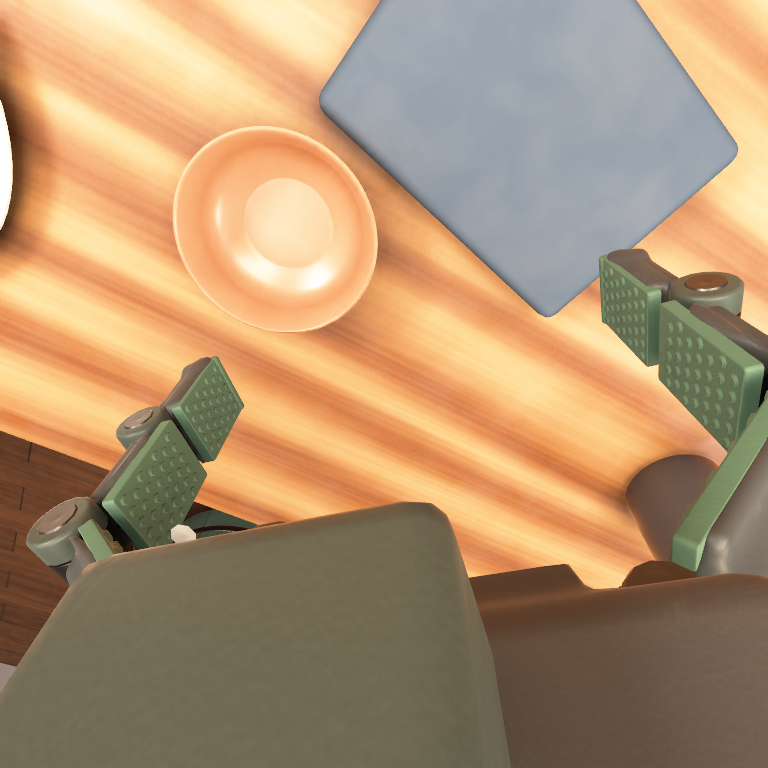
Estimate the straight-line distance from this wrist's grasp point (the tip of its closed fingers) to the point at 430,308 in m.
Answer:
0.179

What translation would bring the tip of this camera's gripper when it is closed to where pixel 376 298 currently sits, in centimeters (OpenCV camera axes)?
(-1.2, -4.6, 17.0)

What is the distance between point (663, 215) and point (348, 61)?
20.0 cm

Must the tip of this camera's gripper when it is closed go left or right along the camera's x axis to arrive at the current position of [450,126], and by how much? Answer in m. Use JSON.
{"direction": "right", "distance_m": 0.030}

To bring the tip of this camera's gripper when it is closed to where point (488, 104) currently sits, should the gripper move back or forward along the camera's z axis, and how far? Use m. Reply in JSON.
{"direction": "forward", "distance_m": 0.079}

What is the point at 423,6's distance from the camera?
22.9cm

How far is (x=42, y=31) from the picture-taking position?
0.859 ft

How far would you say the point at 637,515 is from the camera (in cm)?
41.0

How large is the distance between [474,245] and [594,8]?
0.125 m

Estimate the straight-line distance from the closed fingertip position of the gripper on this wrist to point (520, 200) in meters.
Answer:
0.157

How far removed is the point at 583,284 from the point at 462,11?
0.166 meters

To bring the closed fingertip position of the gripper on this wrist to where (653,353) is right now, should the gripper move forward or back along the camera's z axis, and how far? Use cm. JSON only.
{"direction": "back", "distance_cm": 3.7}

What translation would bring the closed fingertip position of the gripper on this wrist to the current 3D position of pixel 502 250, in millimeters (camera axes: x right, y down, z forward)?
(67, -67, 121)

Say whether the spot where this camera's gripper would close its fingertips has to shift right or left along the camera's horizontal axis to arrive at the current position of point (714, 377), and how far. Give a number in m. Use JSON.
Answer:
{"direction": "right", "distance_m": 0.064}

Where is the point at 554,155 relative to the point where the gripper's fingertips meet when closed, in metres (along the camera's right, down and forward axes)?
(0.089, -0.112, 0.091)

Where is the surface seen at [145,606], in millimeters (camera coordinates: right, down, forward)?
(-17, 15, 32)

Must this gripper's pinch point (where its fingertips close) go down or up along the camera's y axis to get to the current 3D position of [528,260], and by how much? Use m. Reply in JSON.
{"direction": "up", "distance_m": 0.061}

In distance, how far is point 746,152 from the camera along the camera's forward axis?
0.284 m

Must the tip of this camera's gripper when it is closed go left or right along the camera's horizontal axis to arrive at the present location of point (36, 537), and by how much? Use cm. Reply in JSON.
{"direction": "left", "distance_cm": 8.9}

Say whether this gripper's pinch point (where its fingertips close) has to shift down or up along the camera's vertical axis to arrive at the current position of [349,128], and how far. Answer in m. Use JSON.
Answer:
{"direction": "up", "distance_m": 0.125}
